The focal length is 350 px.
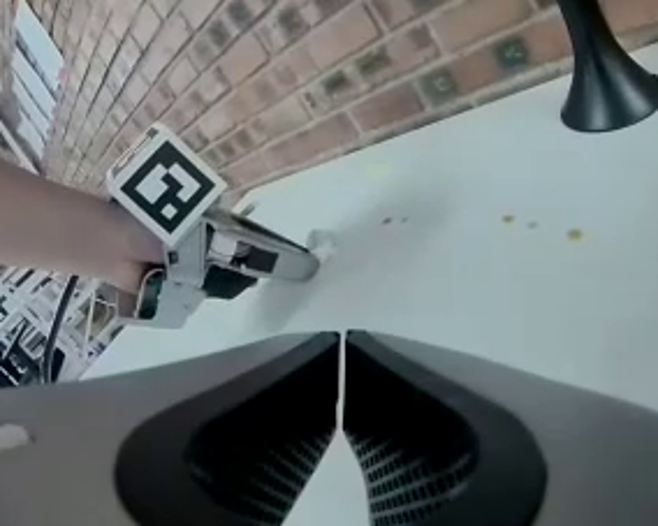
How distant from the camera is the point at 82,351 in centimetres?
206.0

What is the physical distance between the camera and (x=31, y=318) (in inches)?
70.94

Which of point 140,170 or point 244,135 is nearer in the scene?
point 140,170

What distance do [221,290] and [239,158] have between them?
1.541 ft

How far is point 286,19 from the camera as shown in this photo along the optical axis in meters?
0.419

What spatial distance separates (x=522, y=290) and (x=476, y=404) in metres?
0.154

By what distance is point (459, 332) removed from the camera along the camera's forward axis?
0.212 meters

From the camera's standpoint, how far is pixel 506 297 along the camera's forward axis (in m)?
0.206

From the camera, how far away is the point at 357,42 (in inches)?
15.88

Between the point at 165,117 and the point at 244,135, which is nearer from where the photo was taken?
the point at 244,135

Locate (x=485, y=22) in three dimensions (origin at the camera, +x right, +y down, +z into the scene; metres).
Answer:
(0.182, -0.266, 0.312)

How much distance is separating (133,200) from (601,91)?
38.1 cm

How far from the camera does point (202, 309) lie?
46.5 centimetres

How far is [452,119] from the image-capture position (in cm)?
41.7

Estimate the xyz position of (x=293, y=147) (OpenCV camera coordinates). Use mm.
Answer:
(-68, -212, 620)

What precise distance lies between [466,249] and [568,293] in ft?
0.288

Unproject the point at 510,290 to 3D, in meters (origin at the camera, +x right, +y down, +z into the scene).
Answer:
(0.112, 0.021, 0.207)

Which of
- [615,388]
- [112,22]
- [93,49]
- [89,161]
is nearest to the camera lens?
[615,388]

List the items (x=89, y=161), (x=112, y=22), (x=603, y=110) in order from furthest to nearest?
(x=89, y=161)
(x=112, y=22)
(x=603, y=110)

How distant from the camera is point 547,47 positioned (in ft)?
0.989

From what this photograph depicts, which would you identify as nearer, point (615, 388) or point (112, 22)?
point (615, 388)

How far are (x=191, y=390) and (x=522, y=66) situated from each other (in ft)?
1.454

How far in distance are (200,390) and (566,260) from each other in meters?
0.207
